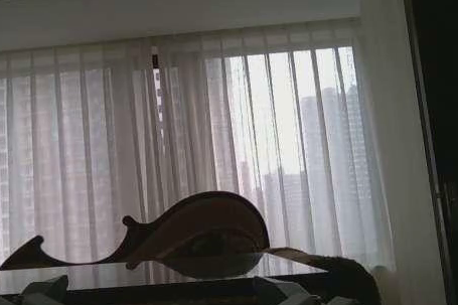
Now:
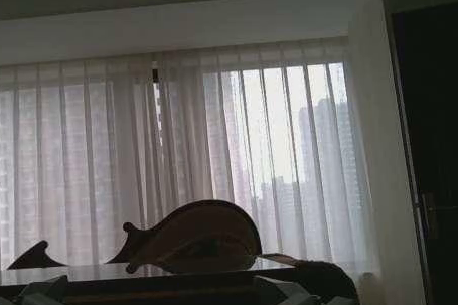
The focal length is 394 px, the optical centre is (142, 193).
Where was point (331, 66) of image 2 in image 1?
[340, 50]
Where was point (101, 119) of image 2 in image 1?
[98, 107]
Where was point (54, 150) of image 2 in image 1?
[50, 141]
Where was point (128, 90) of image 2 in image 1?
[127, 77]
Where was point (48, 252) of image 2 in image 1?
[45, 247]
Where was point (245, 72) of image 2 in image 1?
[249, 57]
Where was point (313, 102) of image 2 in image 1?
[321, 88]
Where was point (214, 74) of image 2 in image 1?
[217, 60]
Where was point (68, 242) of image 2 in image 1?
[67, 235]
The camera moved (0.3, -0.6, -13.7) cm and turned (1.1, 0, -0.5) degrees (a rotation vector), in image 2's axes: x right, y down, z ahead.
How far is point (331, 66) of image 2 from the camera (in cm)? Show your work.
In image 1: (340, 50)
Lens distortion: small
With the camera's turn undone = (340, 50) rotated by (-1.1, 0, 0.5) degrees = (340, 60)
Parallax in x = 340 − 331 = 9 px, too small to triangulate
Estimated depth ≈ 312.9 cm
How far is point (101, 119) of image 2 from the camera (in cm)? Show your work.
In image 1: (98, 107)
Lens distortion: small
With the camera's turn undone = (98, 107) rotated by (-1.1, 0, 0.5) degrees = (99, 115)
Parallax in y = 115 − 119 = -4 px, too small to triangulate
Estimated depth ≈ 311.5 cm
